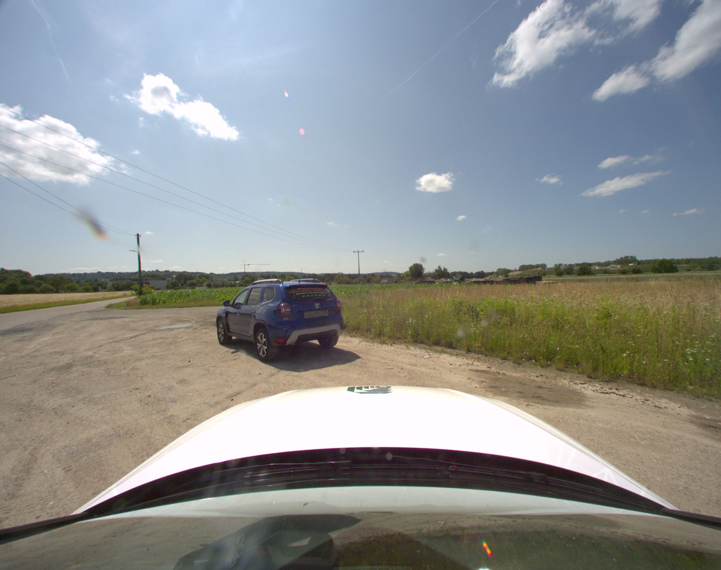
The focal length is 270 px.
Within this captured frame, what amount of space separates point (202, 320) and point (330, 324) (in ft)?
31.6

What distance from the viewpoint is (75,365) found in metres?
5.52

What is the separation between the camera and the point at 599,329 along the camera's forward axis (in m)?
5.07

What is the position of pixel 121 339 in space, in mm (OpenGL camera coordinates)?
(-7718, -1747, -8528)

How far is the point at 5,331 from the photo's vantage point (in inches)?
406

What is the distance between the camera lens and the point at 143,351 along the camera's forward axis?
265 inches

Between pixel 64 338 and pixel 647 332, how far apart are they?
15301mm

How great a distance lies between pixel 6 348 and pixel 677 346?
15.1m

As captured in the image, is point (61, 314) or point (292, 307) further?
point (61, 314)

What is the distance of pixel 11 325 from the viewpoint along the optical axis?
12123 mm

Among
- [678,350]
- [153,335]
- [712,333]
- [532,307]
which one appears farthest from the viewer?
[153,335]

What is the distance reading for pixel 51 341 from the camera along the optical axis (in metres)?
8.33

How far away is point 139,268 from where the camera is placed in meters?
34.1

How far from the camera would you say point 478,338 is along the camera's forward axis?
6.15m

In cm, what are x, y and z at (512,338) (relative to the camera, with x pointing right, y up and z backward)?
(303, -112, -555)

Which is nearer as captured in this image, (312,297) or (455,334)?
(312,297)

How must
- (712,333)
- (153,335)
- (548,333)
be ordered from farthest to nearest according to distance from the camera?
(153,335), (548,333), (712,333)

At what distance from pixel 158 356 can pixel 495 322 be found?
795 centimetres

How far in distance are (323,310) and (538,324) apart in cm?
483

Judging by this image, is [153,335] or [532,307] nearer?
[532,307]

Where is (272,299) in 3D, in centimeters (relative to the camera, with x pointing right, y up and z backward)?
(-189, -32, -547)

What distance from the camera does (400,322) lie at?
7.84 meters

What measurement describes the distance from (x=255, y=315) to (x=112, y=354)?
3.91 m
